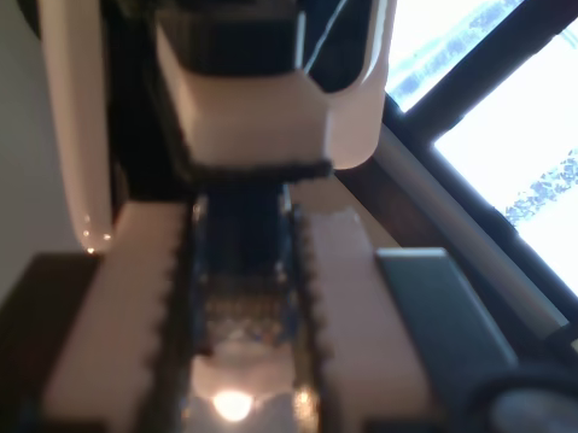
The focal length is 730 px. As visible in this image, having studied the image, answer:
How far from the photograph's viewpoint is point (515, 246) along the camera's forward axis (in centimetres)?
230.7

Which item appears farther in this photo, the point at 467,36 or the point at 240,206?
the point at 467,36

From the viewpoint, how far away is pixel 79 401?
0.244 feet

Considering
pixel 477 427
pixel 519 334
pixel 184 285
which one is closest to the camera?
pixel 477 427

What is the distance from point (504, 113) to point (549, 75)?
186mm

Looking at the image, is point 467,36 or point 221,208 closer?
point 221,208

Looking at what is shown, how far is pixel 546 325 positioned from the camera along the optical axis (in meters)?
2.24

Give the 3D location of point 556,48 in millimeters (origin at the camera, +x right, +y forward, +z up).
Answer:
(846, 2400, 530)

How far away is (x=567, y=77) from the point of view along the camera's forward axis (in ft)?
7.90

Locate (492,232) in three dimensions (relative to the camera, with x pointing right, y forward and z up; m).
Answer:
(0.632, 2.324, -0.049)

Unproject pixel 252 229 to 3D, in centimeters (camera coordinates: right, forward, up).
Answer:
(-0.6, 11.3, -0.2)

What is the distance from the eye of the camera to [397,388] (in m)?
0.08

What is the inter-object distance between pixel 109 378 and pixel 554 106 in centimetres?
251.1

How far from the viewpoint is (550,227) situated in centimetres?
238.6

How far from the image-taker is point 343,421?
0.244ft

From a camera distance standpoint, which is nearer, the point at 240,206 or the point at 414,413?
the point at 414,413

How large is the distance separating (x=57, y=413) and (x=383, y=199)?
2198mm

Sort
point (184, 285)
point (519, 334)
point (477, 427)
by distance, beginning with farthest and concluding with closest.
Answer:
point (519, 334) > point (184, 285) > point (477, 427)

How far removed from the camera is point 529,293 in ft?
7.41

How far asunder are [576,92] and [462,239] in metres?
0.63

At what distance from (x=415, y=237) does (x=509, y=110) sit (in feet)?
1.72

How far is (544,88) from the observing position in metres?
2.40
